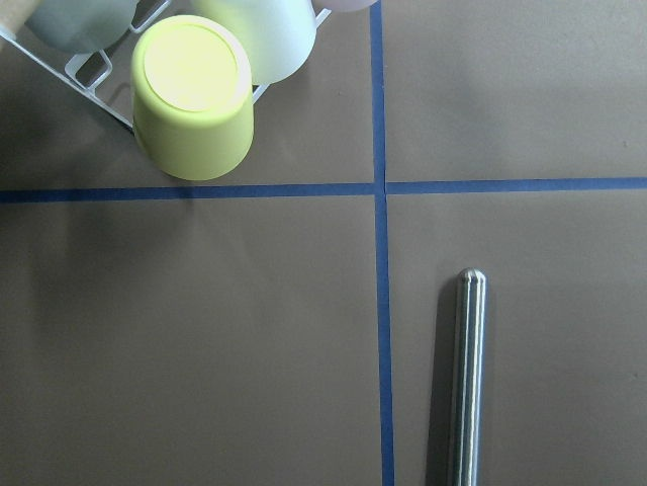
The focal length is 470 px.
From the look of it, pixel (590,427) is 0.381 metres from the camera.
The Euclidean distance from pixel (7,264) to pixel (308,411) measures 0.268 metres.
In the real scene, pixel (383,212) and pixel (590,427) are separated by 0.243 metres, point to point.
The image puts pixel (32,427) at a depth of 0.372 metres.
